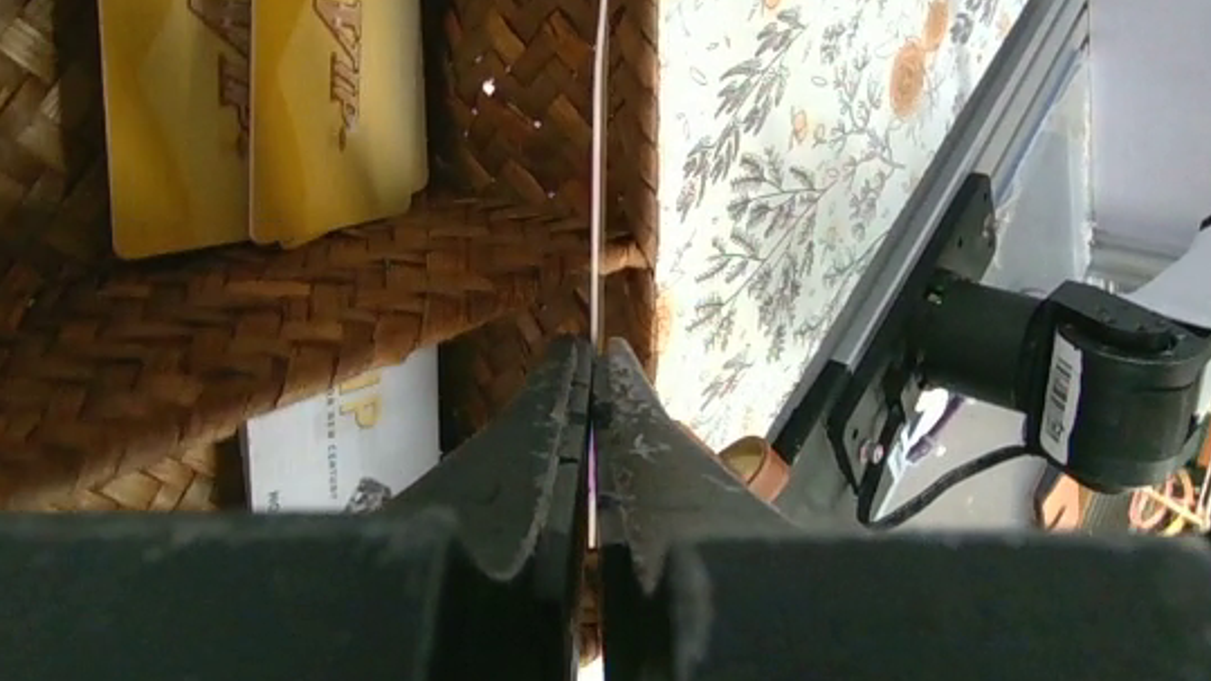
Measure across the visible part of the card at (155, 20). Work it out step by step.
Physical size ~ 2.7 cm
Edges: (100, 21), (250, 19)
Size in pixels = sqrt((250 - 100)**2 + (21 - 19)**2) = 150 px
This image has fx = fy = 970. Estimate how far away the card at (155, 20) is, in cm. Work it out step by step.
Distance = focal length * physical size / size in pixels = 970 * 2.7 / 150 = 17.5 cm
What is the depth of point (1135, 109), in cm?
73.1
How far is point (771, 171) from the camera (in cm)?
40.0
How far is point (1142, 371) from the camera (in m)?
0.437
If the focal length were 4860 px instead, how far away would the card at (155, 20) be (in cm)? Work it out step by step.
Distance = focal length * physical size / size in pixels = 4860 * 2.7 / 150 = 87.5 cm
